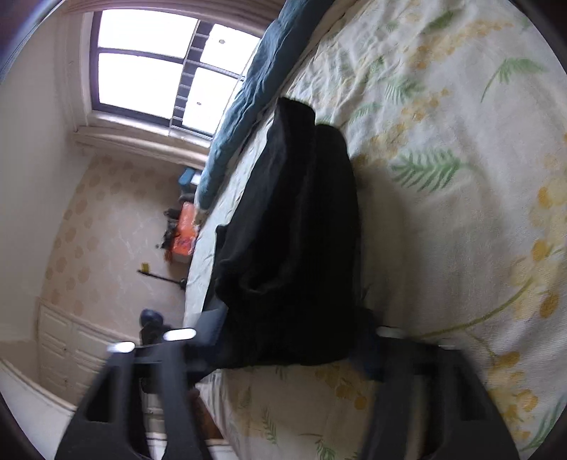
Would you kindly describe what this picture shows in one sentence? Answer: A tilted wide-angle view shows a crumpled dark fabric item on a pale sheet printed with green leaves and yellow flowers, with blurred dark gripper parts in the foreground and a bright window in the background.
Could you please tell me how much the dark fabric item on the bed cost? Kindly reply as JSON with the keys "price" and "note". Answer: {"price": null, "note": "The price of the dark fabric item can't be told from the photo."}
Need depth of point column 337, row 168 from the camera. Answer: about 0.123 m
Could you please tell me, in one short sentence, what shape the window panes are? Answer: The window panes are rectangular.
